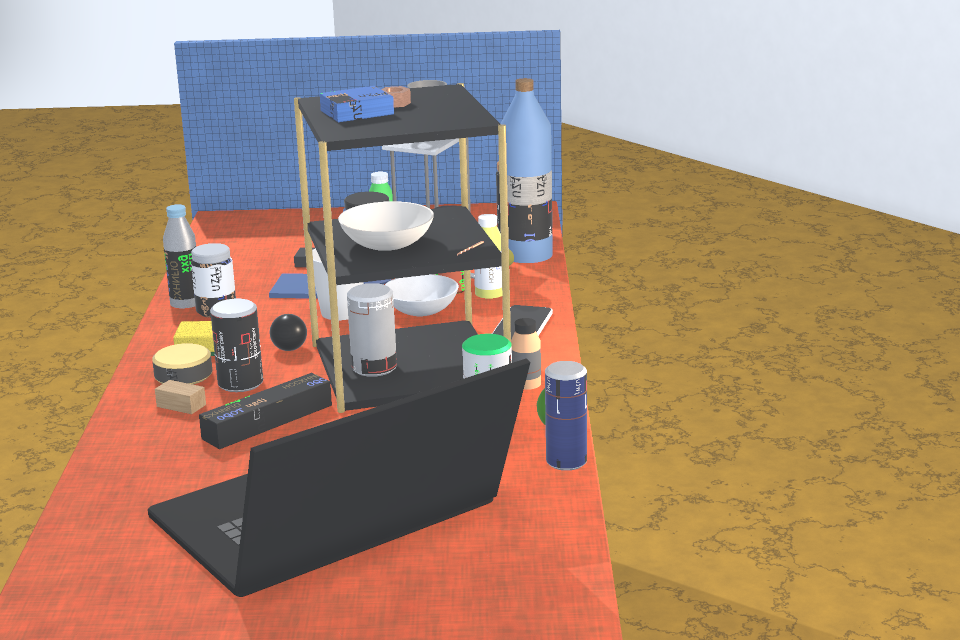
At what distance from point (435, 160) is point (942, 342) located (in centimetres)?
216.7

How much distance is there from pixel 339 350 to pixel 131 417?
1.022ft

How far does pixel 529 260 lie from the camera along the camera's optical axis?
272.6 centimetres

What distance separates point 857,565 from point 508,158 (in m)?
1.211

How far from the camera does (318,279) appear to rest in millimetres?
2489

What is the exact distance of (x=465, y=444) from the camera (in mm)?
1837

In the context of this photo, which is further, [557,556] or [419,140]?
[419,140]

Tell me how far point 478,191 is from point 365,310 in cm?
84.6

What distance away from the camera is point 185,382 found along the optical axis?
90.16 inches

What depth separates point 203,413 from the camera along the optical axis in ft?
6.954

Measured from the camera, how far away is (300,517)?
173.7 centimetres

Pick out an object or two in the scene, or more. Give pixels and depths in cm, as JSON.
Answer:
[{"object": "jar", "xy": [212, 276], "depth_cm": 250.4}, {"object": "bottle", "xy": [528, 349], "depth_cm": 222.6}]

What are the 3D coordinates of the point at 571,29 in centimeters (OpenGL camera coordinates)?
(36.3, 115.3, -626.5)

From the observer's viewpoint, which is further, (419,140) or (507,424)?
(419,140)

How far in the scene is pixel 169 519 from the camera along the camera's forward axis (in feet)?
6.263

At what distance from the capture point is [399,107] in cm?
220.7

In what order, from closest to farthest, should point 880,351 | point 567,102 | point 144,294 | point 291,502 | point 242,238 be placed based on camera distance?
point 291,502, point 242,238, point 880,351, point 144,294, point 567,102

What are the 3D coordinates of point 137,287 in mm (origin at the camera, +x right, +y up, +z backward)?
(-1052, 100, -4849)
